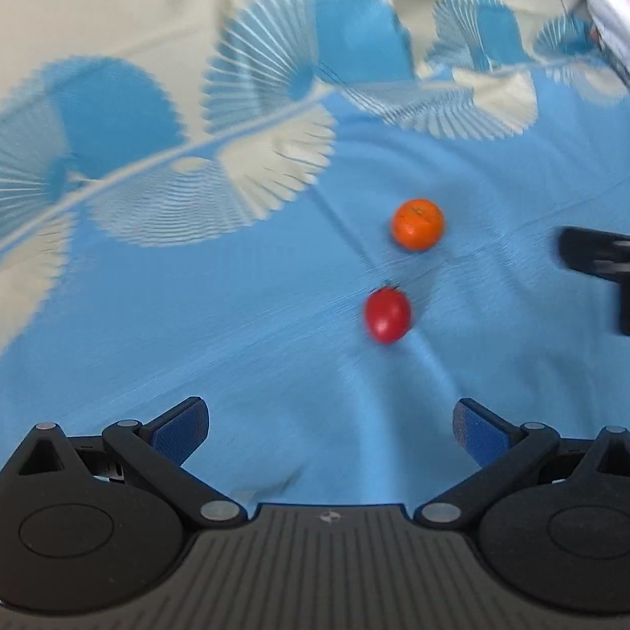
From the image, the width of the red tomato is estimated at 1.2 in.
For the small orange, the width is 1.5 in.
Looking through the camera, the blue cloth is about 9.6 in away.
